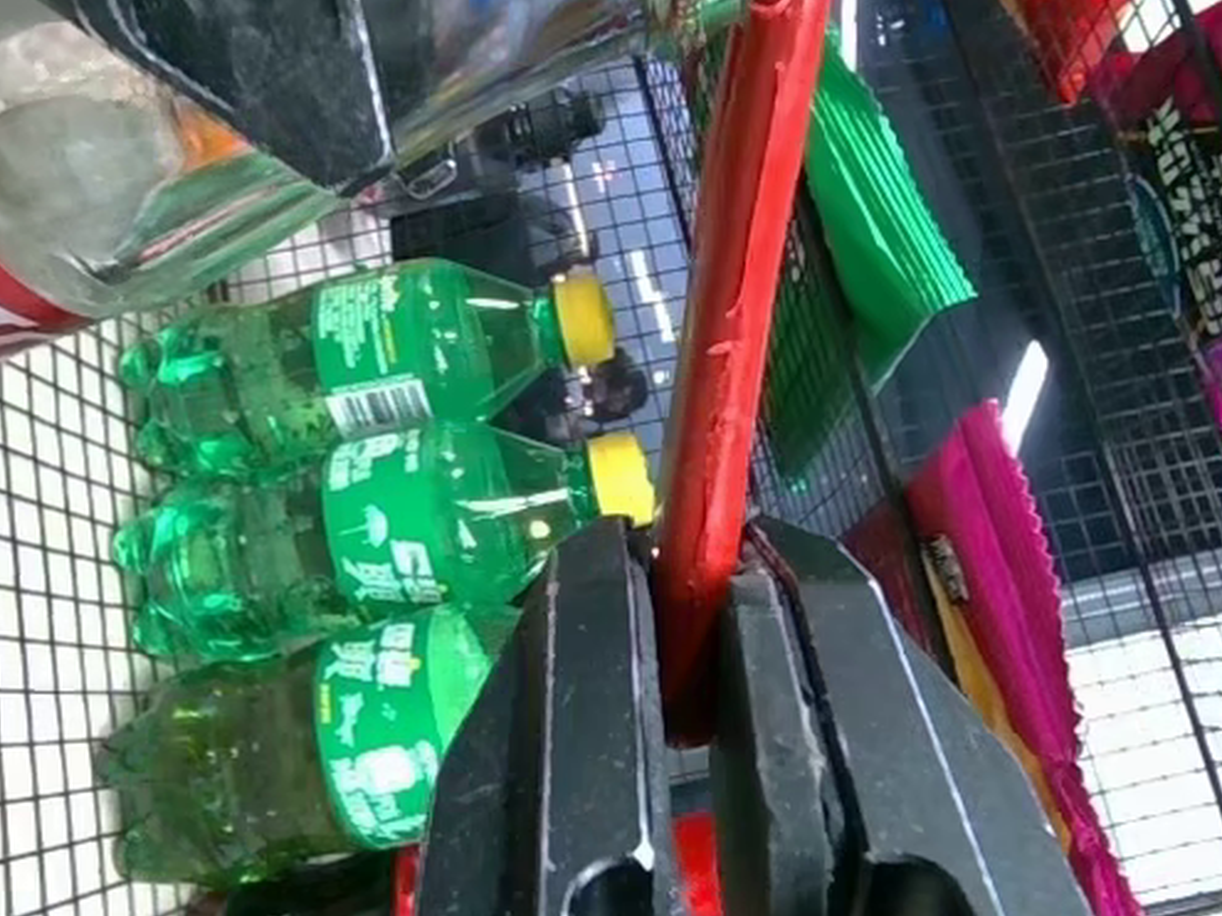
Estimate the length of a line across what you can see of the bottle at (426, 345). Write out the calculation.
Physical span ≈ 16.5 cm
Opposite edges: (147, 407), (608, 306)
Span in pixels = √((608 - 147)² + (407 - 306)²) = 472 px
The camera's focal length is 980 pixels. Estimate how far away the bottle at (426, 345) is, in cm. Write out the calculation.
Distance from the camera = focal length · physical span / span in pixels = 980 · 16.5 / 472 = 34.3 cm
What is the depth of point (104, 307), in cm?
11.9
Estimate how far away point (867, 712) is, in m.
0.068
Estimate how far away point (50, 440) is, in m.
0.284
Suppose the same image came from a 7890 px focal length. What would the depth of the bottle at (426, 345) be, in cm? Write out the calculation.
Distance from the camera = focal length · physical span / span in pixels = 7890 · 16.5 / 472 = 275.8 cm
